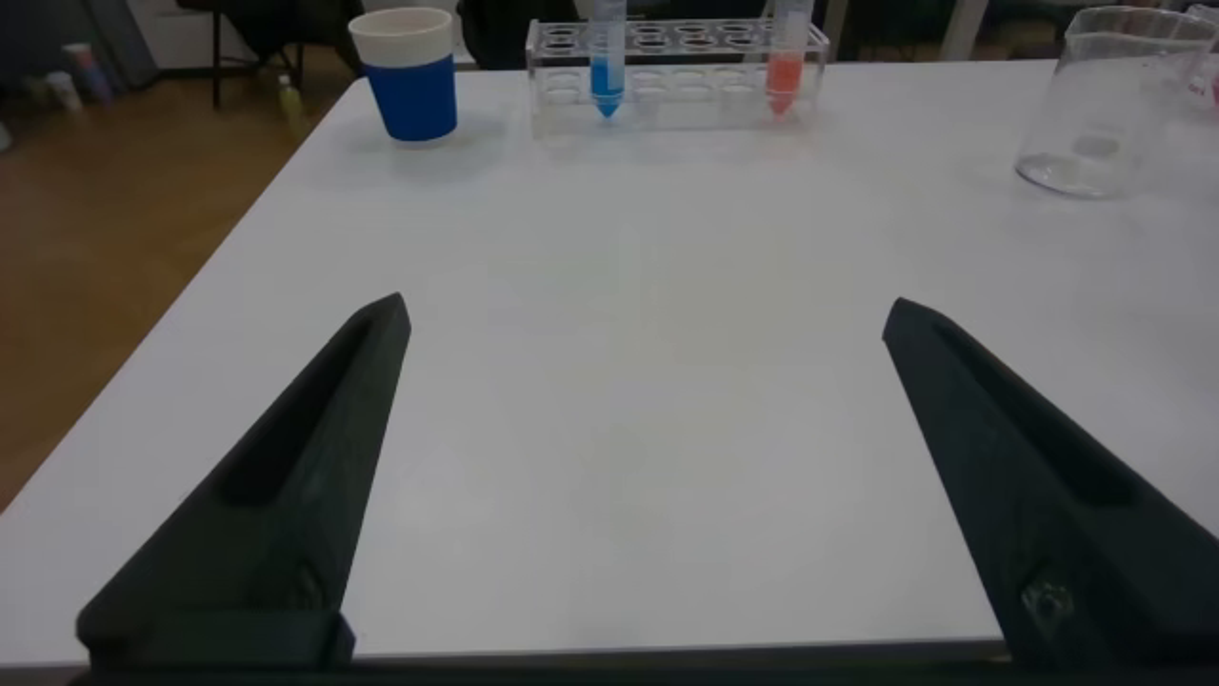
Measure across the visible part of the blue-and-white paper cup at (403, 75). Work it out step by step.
Real size ≈ 6.4 cm
Endpoints: (368, 77), (454, 73)
Size in the image = √((454 - 368)² + (77 - 73)²) = 86 px
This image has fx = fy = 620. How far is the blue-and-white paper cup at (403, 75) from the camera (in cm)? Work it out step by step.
Depth = focal length × real size / size in the image = 620 × 6.4 / 86 = 46.1 cm
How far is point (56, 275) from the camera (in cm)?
163.1
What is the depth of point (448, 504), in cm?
25.6
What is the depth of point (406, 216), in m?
0.423
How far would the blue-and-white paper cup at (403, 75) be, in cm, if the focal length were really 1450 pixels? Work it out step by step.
Depth = focal length × real size / size in the image = 1450 × 6.4 / 86 = 107.9 cm
